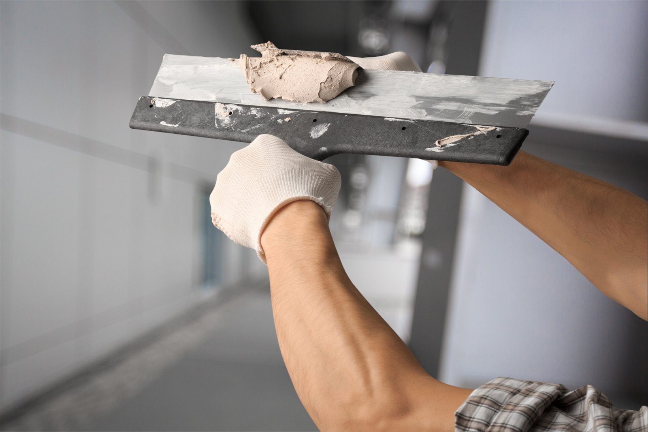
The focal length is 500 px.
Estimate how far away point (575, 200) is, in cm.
47.7
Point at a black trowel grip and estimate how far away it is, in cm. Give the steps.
Location: (331, 132)
Opposite edges: (133, 113), (519, 145)
Size in the image = √((519 - 133)² + (145 - 113)²) = 387 px
True size ≈ 38.4 cm
Distance from the camera = focal length · true size / size in the image = 500 · 38.4 / 387 = 49.6 cm
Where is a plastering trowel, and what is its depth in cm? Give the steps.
Location: (350, 113)
Opposite edges: (140, 103), (529, 119)
Size in the image = √((529 - 140)² + (119 - 103)²) = 389 px
True size ≈ 38.5 cm
Distance from the camera = focal length · true size / size in the image = 500 · 38.5 / 389 = 49.5 cm
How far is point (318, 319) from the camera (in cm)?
34.8
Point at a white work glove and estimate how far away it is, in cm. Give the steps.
Location: (267, 188)
Opposite edges: (212, 212), (329, 163)
Size in the image = √((329 - 212)² + (212 - 163)²) = 127 px
True size ≈ 11.4 cm
Distance from the camera = focal length · true size / size in the image = 500 · 11.4 / 127 = 44.9 cm
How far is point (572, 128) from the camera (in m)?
0.72
